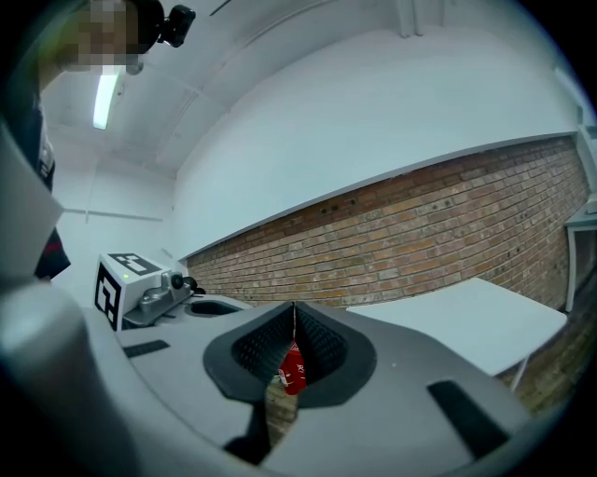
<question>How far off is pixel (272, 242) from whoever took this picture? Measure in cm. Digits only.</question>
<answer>109.7</answer>
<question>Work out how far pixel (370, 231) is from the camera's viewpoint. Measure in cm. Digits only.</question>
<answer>76.5</answer>
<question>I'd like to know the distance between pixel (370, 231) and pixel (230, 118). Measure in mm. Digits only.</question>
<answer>1956</answer>
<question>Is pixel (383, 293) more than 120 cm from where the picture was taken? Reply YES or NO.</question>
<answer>NO</answer>
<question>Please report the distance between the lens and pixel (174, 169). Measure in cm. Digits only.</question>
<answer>202.8</answer>
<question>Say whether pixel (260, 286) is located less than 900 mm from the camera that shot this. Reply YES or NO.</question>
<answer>NO</answer>
